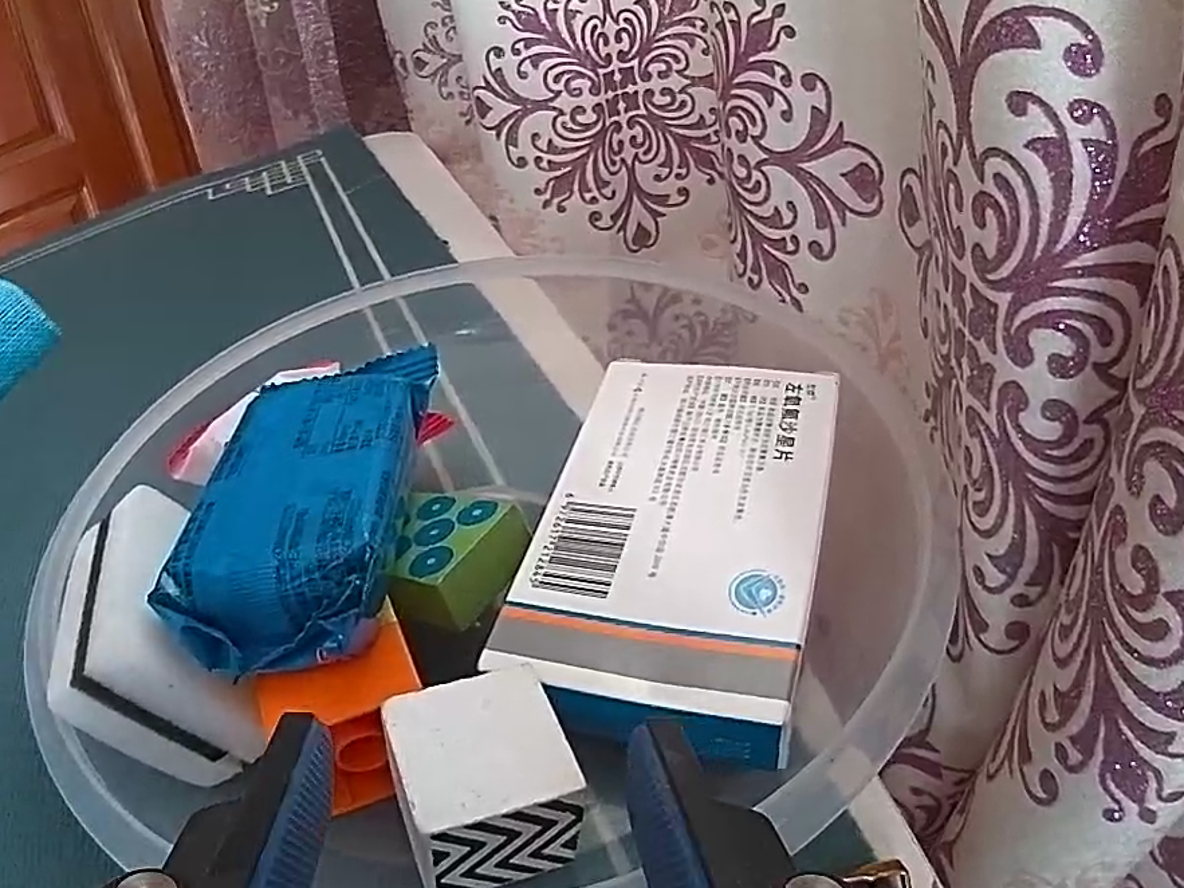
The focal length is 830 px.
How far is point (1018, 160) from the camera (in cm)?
9.3
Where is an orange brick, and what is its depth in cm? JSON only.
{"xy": [349, 690], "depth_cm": 15.2}
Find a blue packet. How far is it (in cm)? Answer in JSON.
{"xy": [282, 550], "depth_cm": 15.1}
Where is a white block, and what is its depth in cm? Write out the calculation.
Pixel: (483, 762)
Endpoints: (398, 804), (573, 758)
Span in pixels = sqrt((573 - 398)**2 + (804 - 758)**2) = 181 px
Actual span ~ 3.1 cm
Depth = focal length * actual span / span in pixels = 830 * 3.1 / 181 = 14.2 cm
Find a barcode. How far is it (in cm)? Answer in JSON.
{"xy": [579, 562], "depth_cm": 17.3}
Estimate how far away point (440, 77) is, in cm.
47.3
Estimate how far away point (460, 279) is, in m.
0.275
